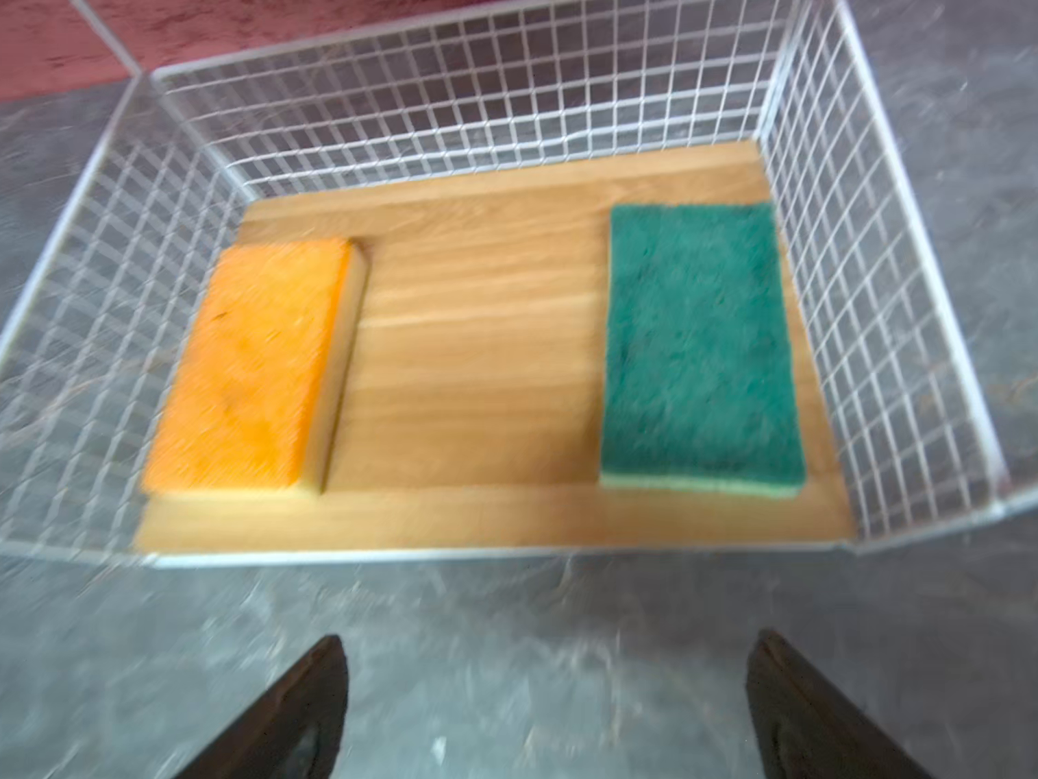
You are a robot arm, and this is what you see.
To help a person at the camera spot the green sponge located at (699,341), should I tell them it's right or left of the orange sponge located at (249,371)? right
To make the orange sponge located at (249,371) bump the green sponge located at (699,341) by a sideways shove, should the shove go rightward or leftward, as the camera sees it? rightward
